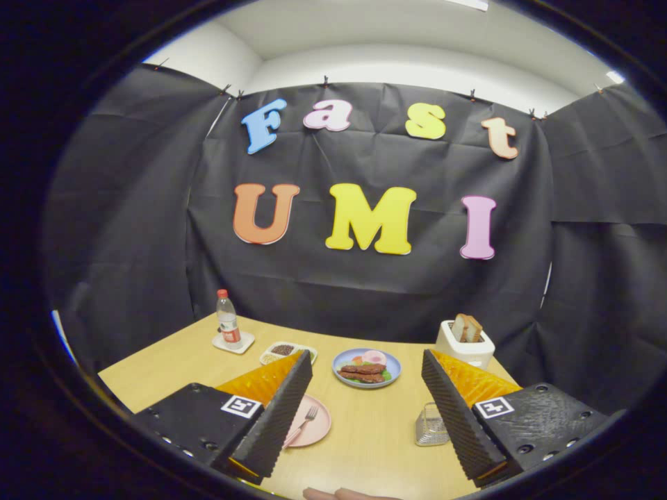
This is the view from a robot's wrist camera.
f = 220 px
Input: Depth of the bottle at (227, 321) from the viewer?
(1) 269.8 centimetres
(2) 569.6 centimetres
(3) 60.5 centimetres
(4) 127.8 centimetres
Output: 3
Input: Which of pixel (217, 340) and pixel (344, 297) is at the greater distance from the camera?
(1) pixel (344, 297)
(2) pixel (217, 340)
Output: 1
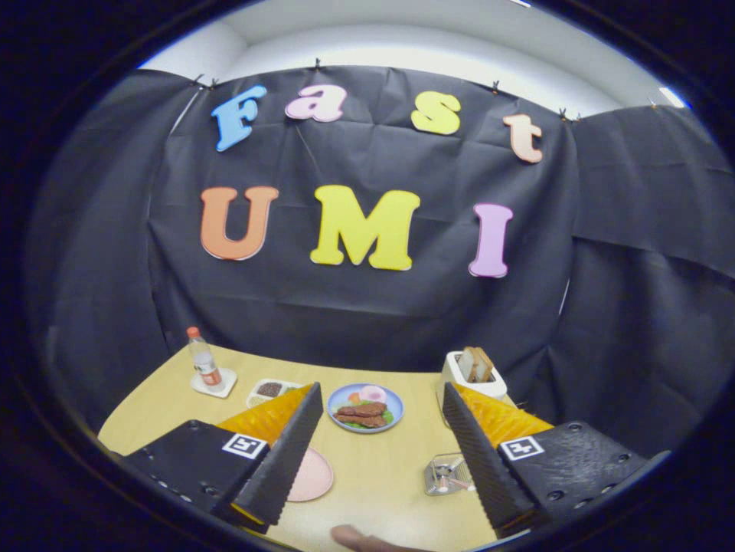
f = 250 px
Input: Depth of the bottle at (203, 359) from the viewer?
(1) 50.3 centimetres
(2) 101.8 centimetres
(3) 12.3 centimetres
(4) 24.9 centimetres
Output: 1
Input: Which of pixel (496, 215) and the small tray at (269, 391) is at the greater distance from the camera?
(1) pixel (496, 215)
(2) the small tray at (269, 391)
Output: 1
